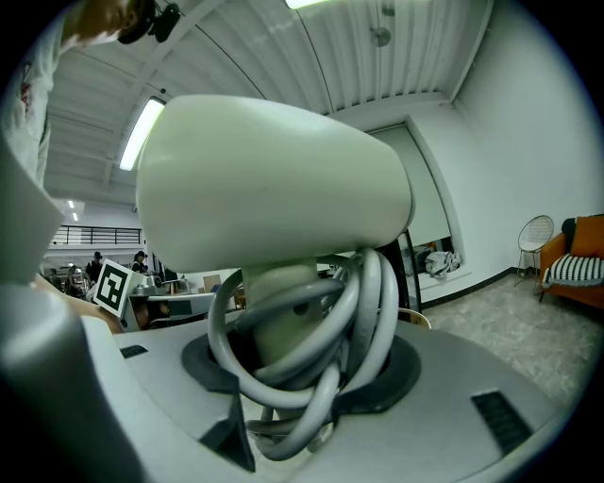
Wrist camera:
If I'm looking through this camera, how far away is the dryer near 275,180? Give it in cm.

5.3 centimetres

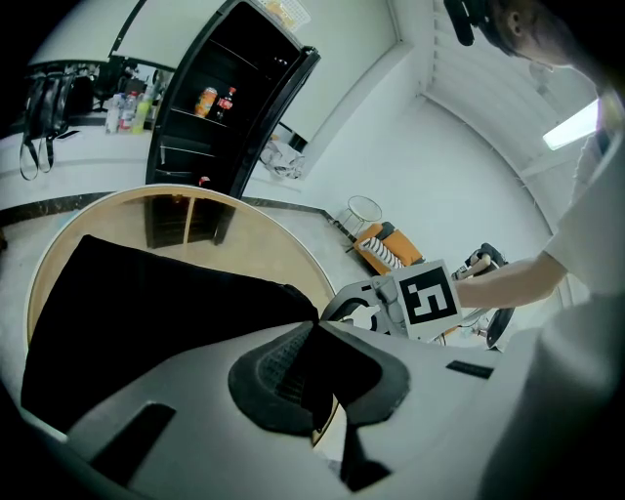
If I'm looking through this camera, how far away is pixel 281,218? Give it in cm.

155.8 centimetres

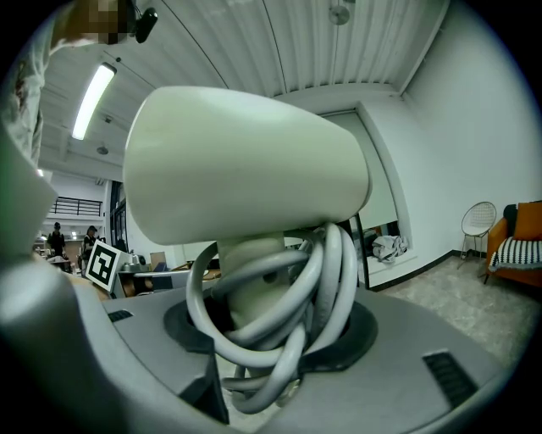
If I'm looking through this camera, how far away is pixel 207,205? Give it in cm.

5.7 centimetres

